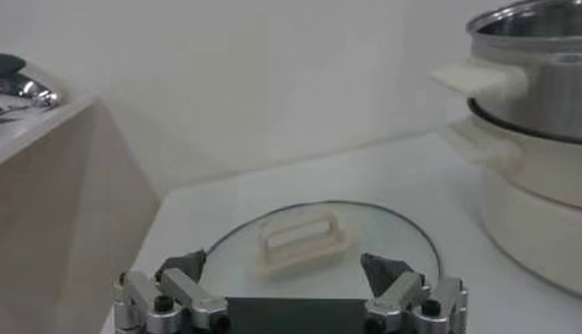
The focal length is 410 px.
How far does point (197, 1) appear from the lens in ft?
2.006

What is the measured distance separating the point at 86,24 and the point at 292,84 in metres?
0.340

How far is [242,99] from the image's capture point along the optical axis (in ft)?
2.227

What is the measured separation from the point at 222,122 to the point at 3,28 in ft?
1.231

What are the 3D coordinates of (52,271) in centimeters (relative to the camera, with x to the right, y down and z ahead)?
(-48.7, 21.4, 80.2)

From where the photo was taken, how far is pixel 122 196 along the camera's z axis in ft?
2.441

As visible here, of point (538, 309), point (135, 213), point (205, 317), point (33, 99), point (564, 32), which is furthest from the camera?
point (135, 213)

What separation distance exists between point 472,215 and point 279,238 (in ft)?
0.754

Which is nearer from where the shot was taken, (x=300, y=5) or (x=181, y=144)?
(x=300, y=5)

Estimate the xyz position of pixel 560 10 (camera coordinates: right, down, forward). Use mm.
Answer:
(289, -168, 444)

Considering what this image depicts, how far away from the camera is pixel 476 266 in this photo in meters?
0.414

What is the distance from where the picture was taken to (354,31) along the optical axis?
2.108 feet

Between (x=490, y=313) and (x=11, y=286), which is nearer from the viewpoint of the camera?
(x=490, y=313)

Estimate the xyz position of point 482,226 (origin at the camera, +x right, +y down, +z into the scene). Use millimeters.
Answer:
(214, 66, 465)

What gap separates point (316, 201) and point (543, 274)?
0.958 feet

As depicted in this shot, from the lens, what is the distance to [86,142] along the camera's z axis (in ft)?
2.285

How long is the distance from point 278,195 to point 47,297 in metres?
0.581

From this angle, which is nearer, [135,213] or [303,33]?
[303,33]

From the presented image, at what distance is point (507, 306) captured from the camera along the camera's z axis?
1.196 ft

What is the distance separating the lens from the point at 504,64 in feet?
1.051

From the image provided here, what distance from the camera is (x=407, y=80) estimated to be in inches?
26.76

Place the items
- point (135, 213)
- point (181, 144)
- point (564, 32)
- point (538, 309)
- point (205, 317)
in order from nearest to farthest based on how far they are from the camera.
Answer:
point (205, 317) < point (538, 309) < point (564, 32) < point (181, 144) < point (135, 213)

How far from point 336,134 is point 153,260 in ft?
1.197
